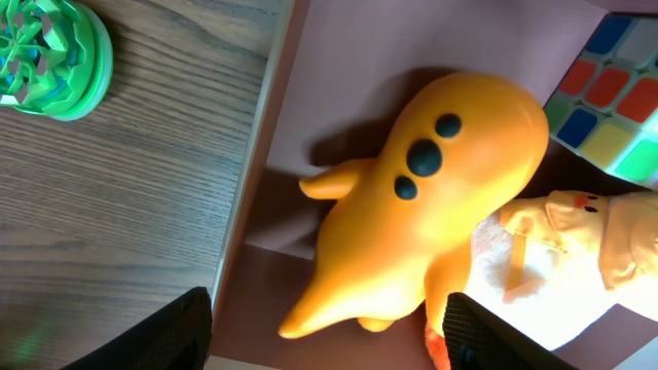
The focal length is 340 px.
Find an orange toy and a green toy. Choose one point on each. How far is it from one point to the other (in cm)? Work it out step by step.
Orange toy: pixel (455, 163), depth ≈ 12.5 cm
Green toy: pixel (56, 44), depth ≈ 12.4 cm
Difference across the image ≈ 15.7 cm
Depth difference = 12.5 − 12.4 = 0.1 cm
Straight-line distance = √(difference across the image² + depth difference²) = √(15.7² + 0.1²) = 15.7 cm
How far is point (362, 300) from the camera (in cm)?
14.6
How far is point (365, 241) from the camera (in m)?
0.141
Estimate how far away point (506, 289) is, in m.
0.147
